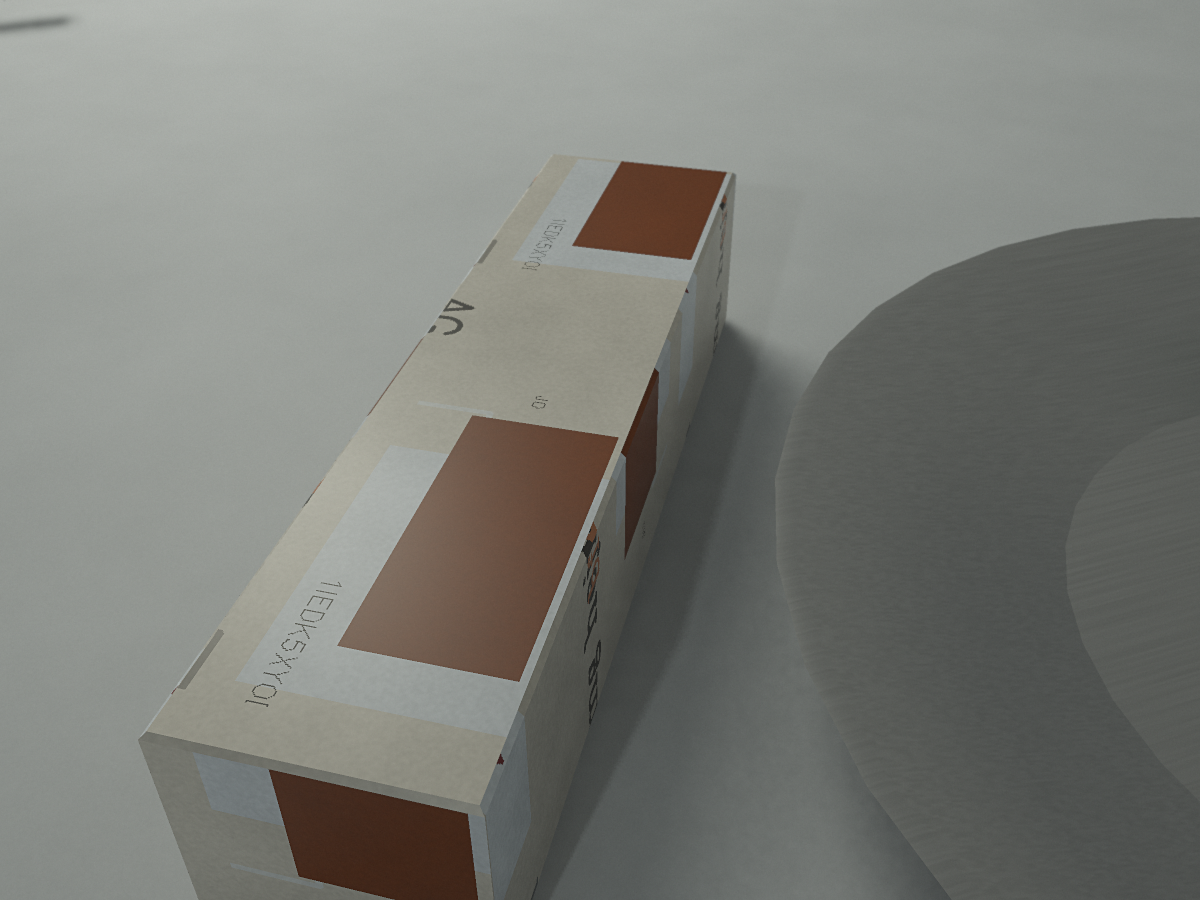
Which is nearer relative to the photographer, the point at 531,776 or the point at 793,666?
the point at 531,776

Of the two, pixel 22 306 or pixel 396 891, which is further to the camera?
pixel 22 306

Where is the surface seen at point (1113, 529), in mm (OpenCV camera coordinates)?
(92, 14, 210)

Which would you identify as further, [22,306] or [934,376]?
[22,306]

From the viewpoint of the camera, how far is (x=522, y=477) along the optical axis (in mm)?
170

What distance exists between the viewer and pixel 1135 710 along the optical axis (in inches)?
6.99

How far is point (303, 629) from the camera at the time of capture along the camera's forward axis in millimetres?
146

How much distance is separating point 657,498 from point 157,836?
0.321ft

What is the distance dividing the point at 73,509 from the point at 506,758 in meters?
0.13

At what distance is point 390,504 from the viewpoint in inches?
6.51

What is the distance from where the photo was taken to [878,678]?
0.16 metres

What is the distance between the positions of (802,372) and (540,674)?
0.14m

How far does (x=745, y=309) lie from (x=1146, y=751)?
0.14 m

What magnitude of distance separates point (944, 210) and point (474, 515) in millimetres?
206

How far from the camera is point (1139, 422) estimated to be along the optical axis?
0.23 meters

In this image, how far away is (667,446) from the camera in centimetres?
21.5

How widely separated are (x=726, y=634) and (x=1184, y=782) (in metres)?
0.07

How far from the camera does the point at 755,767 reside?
0.572 feet

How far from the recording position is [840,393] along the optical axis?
21.7 centimetres

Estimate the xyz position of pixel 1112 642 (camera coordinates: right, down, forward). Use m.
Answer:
(0.082, 0.031, 0.189)

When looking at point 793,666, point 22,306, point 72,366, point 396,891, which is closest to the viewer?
point 396,891

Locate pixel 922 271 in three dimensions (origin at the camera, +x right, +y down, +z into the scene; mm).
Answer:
(81, -45, 293)

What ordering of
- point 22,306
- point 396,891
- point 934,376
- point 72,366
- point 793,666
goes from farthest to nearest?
point 22,306
point 72,366
point 934,376
point 793,666
point 396,891
